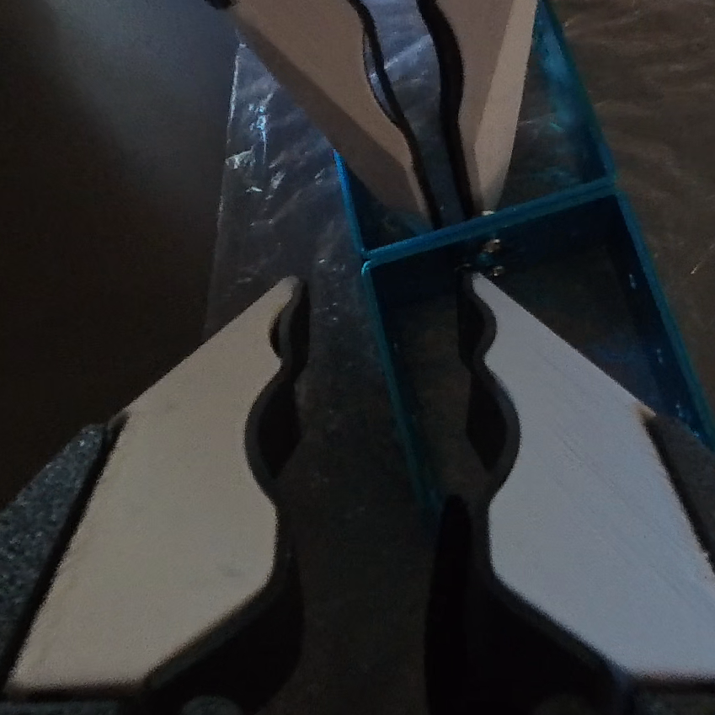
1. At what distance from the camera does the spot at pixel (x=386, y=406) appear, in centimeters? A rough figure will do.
16 cm
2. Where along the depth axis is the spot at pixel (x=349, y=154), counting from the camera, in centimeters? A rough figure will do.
14 cm
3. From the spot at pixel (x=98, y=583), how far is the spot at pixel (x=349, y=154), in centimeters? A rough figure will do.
10 cm
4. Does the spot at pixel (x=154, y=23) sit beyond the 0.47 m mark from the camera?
No
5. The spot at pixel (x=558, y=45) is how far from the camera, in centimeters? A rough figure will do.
15 cm
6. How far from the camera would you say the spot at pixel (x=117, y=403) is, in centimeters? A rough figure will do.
18 cm
